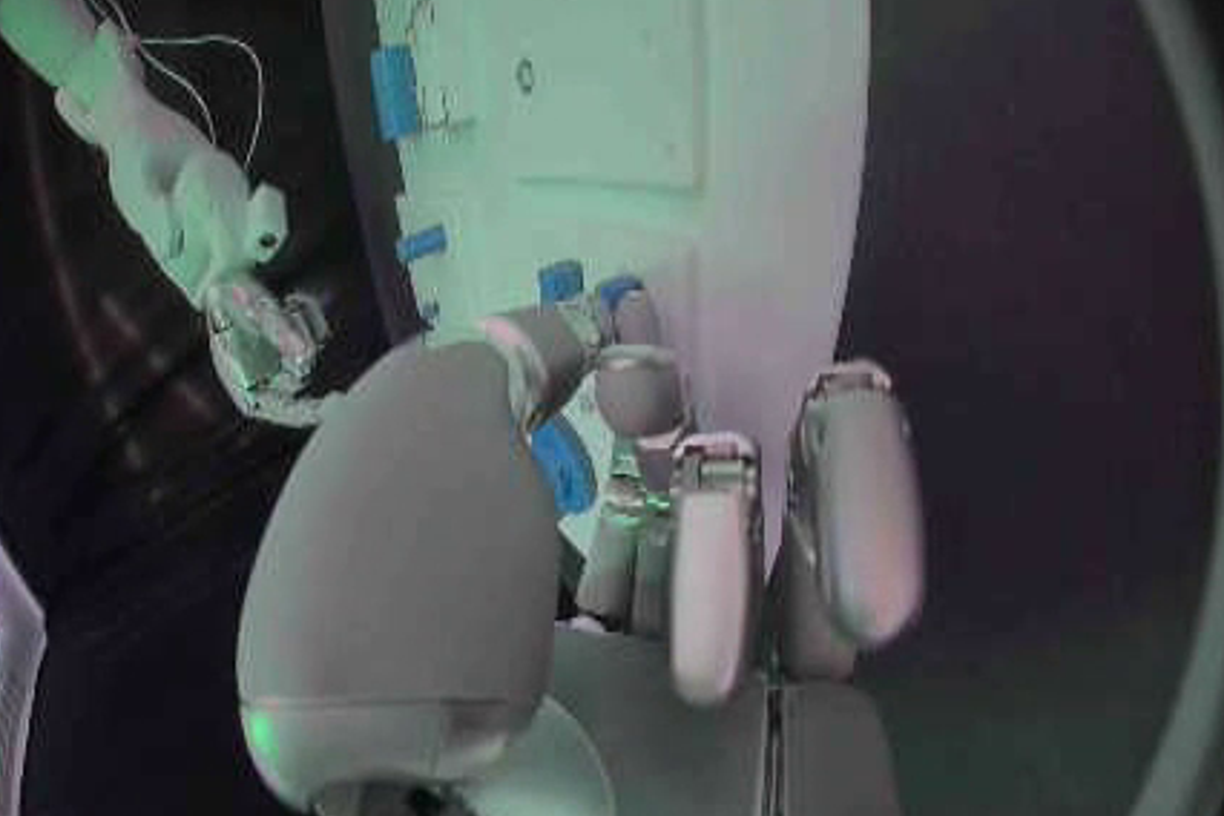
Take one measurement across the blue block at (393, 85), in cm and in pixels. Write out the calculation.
Physical size ≈ 5.8 cm
Edge pixels: (390, 46), (399, 135)
Size in pixels = sqrt((399 - 390)^2 + (135 - 46)^2) = 89 px
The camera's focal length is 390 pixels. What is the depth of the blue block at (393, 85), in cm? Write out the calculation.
Distance from the camera = focal length * physical size / size in pixels = 390 * 5.8 / 89 = 25.4 cm
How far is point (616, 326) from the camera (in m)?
0.139
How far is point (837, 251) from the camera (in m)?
0.090
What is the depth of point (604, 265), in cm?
16.2
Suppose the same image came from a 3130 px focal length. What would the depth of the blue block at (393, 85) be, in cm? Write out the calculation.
Distance from the camera = focal length * physical size / size in pixels = 3130 * 5.8 / 89 = 204.0 cm
